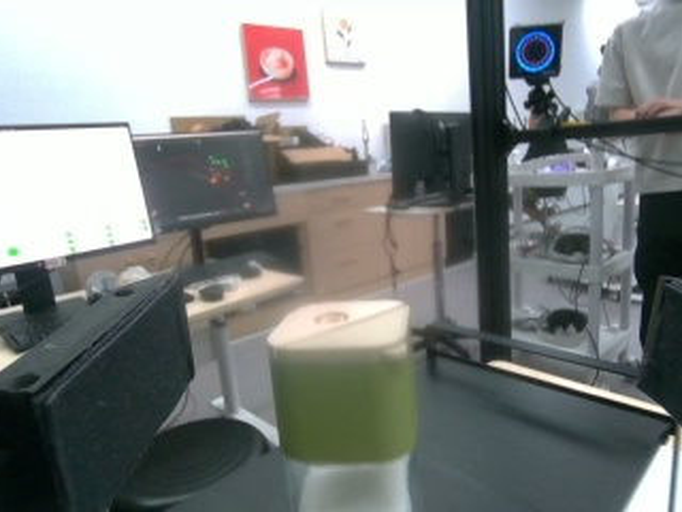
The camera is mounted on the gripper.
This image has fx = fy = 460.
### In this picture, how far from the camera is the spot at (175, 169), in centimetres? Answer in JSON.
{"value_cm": 154}

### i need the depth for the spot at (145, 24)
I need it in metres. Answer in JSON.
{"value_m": 2.67}

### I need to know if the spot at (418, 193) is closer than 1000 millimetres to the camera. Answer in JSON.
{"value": false}

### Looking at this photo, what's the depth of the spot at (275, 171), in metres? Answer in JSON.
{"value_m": 2.96}

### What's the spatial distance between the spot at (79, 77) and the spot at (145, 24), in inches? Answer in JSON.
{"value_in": 19}

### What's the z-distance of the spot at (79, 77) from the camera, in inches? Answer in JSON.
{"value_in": 99}

